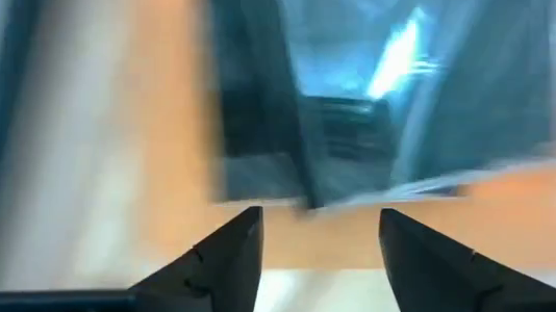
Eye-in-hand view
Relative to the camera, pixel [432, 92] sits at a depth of 199 mm.
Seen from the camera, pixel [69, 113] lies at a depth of 210 mm.
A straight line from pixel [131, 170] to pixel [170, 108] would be 47 mm long.
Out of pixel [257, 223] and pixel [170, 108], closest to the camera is pixel [257, 223].
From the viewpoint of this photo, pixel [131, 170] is 217 mm away.
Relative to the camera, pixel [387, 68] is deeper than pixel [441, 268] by 126 mm.
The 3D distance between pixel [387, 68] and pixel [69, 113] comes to 193 mm.
